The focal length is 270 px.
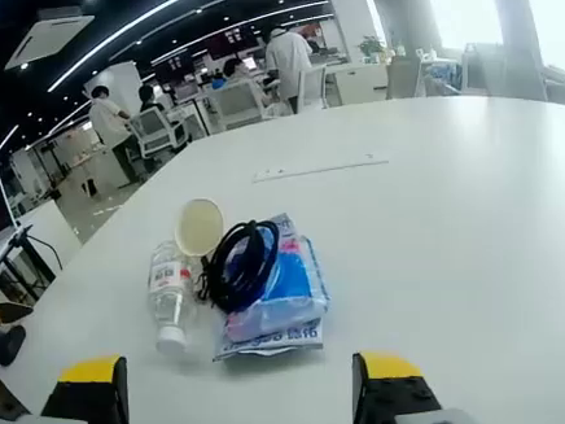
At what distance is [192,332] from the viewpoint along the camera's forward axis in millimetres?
274

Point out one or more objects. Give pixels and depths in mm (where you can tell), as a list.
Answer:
- paper cup [200, 226]: 341 mm
- coiled black cable [240, 265]
- blue packet [279, 301]: 236 mm
- clear water bottle [169, 294]
- thin pale strip [322, 169]: 557 mm

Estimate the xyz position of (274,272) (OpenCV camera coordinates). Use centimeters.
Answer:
(-0.8, 6.1, 27.0)

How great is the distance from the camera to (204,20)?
420.0 centimetres

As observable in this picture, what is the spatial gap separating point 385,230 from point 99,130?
385.7cm

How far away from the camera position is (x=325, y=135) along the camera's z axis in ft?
2.459

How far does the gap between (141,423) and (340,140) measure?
693 mm

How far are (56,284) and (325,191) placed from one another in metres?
0.613

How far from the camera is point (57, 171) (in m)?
4.009

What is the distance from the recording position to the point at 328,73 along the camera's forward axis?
8.826ft

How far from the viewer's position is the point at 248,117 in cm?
244.4

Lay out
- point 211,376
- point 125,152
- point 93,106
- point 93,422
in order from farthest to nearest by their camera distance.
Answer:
point 125,152 → point 93,106 → point 211,376 → point 93,422

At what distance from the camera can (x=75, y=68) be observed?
334.5 centimetres

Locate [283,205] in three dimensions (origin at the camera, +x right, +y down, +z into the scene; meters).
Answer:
(0.001, -0.011, 0.468)

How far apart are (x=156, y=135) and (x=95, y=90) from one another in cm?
139.8

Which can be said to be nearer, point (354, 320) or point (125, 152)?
point (354, 320)

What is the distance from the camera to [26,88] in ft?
9.140

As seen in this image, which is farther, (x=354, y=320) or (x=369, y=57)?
(x=369, y=57)
